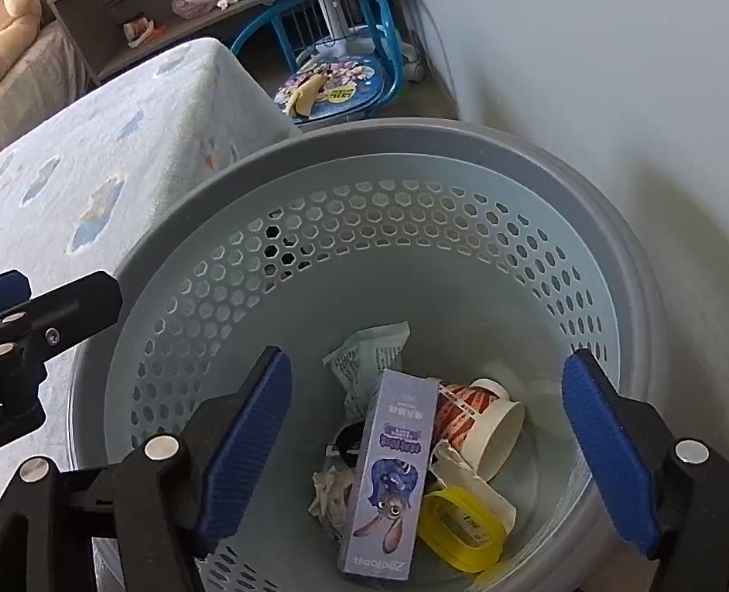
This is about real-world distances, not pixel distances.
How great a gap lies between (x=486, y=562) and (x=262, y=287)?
0.253 meters

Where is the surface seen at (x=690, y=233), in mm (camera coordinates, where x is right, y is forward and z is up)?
(177, 214, 30)

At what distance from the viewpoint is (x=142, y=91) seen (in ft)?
1.665

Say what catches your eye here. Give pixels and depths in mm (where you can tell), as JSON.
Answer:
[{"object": "lavender carton", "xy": [393, 477], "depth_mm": 310}, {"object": "grey perforated basket", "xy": [614, 241], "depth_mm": 163}, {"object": "yellow tape ring", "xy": [459, 520]}, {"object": "paper cup", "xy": [490, 419], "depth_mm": 333}]

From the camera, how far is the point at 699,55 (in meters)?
0.148

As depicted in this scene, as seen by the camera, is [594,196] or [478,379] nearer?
[594,196]

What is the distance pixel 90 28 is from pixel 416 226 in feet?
5.053

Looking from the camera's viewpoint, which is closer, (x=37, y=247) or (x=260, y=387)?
(x=260, y=387)

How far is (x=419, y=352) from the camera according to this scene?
1.251 ft

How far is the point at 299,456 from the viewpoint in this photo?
15.42 inches

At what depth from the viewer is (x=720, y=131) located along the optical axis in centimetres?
15.6

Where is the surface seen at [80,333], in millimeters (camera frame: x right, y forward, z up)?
(-90, 131, -14)

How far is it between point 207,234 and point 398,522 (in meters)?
0.220

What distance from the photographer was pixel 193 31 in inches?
46.22

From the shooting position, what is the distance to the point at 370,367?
0.371 m

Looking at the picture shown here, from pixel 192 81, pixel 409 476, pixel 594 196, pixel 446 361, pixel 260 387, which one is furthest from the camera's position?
pixel 192 81

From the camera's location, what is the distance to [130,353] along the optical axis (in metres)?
0.236

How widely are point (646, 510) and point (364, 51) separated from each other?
1.113 meters
